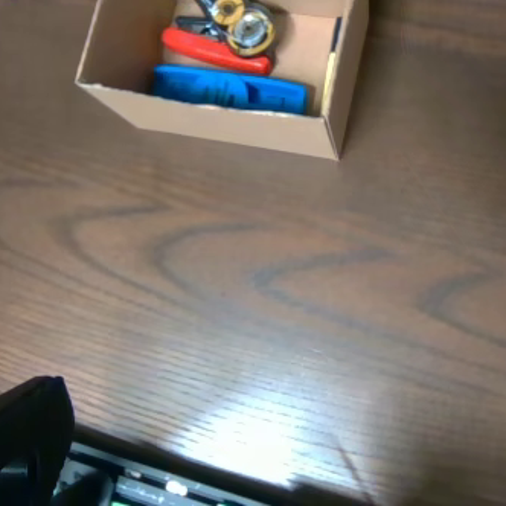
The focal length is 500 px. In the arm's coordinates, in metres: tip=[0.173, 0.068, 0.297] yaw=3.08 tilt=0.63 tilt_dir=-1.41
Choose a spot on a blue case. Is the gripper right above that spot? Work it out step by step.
Blue case: pixel (186, 84)
Spot straight below the gripper: (362, 342)
Gap right in the image ≈ -0.146 m
Gap up in the image ≈ 0.216 m
Image right, in the arm's axes = (cos(yaw), sin(yaw)) = (cos(3.08), sin(3.08)) = (-0.998, 0.062)
Image up, in the arm's axes = (-sin(yaw), cos(yaw)) = (-0.062, -0.998)
Move = gap right × image right + gap up × image up = -0.146 × (-0.998, 0.062) + 0.216 × (-0.062, -0.998) = (0.132, -0.225) m
Goal = tip + move = (0.173, 0.068) + (0.132, -0.225) = (0.305, -0.157) m
Distance to move = √(0.132² + (-0.225)²) = 0.261 m
Lined up (within 0.02 m)? 0.261 ≥ 0.02, so no
